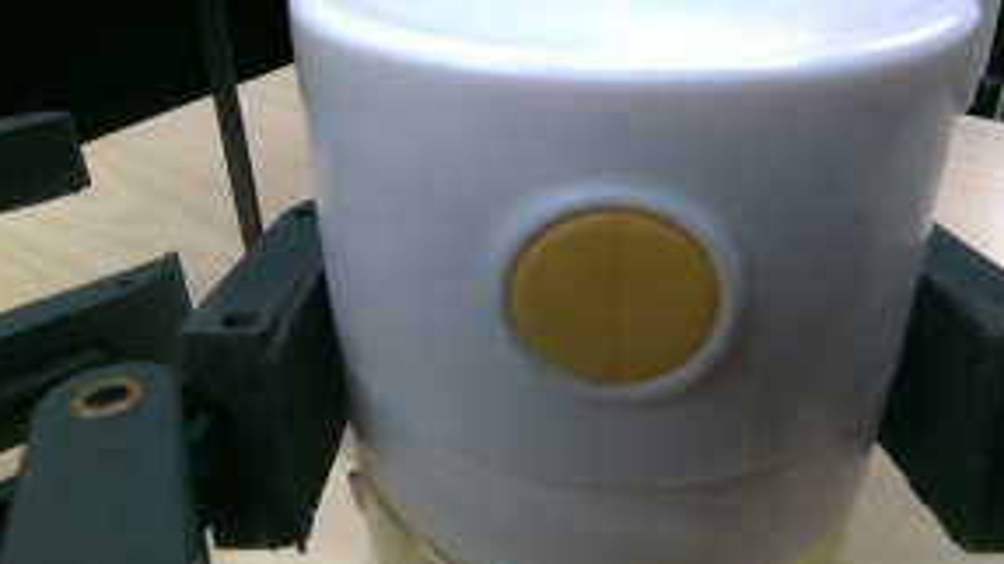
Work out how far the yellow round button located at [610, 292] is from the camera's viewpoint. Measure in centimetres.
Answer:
5.6 cm from the camera.
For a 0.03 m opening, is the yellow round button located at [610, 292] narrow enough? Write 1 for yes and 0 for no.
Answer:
1
